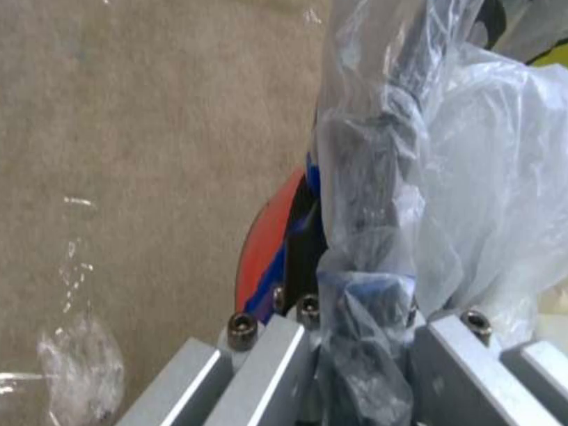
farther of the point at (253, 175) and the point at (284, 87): the point at (284, 87)
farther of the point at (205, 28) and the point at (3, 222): the point at (205, 28)
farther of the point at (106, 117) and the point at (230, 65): the point at (230, 65)
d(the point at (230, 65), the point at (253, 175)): 19.2 centimetres
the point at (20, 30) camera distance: 55.4 centimetres
